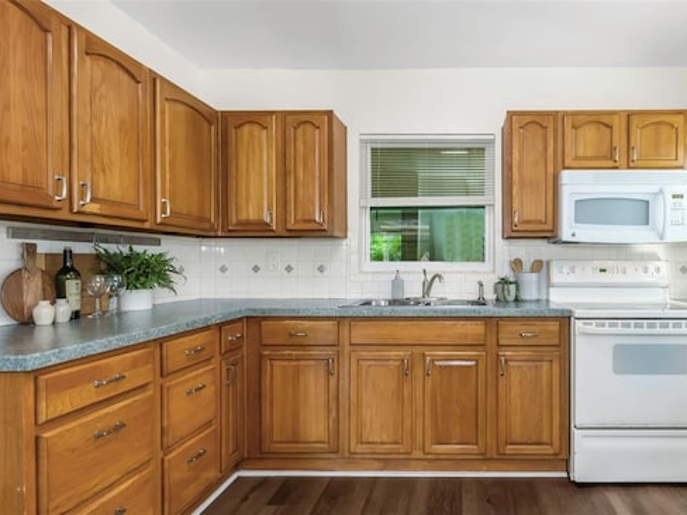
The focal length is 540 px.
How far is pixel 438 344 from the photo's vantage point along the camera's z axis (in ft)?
9.73

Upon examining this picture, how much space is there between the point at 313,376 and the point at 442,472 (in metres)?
0.89

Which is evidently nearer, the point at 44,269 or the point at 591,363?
the point at 44,269

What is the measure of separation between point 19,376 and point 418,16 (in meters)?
2.47

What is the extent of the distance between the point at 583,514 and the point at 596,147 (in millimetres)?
2022

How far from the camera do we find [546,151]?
10.7 ft

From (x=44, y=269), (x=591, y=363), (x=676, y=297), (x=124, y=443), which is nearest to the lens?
(x=124, y=443)

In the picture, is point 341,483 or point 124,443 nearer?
point 124,443

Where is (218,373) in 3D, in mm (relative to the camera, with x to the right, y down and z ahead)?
(-618, 576, 2700)

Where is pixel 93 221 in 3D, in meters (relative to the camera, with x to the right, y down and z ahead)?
(-1.00, -0.14, 2.17)

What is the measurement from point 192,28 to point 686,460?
3.54 meters

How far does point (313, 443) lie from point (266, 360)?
0.52 metres

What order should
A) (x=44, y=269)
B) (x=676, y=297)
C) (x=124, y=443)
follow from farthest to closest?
(x=676, y=297) > (x=44, y=269) > (x=124, y=443)

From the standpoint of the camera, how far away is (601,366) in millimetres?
2855

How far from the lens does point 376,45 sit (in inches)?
128

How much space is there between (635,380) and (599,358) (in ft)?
0.74

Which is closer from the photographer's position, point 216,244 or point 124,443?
point 124,443

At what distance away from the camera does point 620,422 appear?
2.86m

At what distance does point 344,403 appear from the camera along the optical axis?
3.00 meters

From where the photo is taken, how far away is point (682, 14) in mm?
2840

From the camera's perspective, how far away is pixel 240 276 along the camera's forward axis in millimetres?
3750

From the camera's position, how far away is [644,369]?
9.38 feet

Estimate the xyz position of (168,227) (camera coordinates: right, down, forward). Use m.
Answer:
(-0.88, -0.15, 2.72)
